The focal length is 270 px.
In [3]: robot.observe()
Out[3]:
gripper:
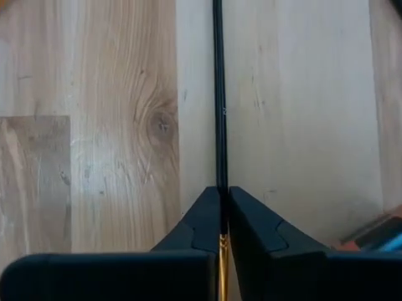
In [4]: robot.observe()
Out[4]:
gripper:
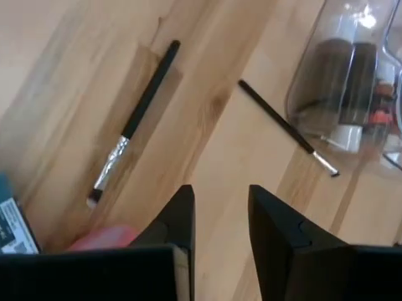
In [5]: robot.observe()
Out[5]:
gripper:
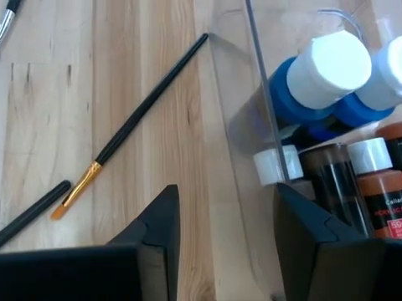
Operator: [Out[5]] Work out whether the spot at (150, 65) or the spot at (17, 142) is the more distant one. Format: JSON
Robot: {"estimate": "spot at (150, 65)"}
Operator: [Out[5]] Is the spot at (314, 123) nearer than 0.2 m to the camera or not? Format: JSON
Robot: {"estimate": true}
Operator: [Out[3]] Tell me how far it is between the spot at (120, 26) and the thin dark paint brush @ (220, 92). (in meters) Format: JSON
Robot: {"estimate_m": 0.045}
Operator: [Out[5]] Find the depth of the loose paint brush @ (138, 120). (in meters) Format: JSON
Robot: {"estimate_m": 0.191}
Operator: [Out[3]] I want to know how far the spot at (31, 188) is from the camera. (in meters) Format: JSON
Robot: {"estimate_m": 0.097}
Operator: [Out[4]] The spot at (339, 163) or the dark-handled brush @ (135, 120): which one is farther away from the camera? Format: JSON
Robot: {"estimate": "spot at (339, 163)"}
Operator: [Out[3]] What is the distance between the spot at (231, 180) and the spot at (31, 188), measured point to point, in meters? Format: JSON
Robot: {"estimate_m": 0.073}
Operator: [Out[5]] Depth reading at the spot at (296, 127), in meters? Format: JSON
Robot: {"estimate_m": 0.146}
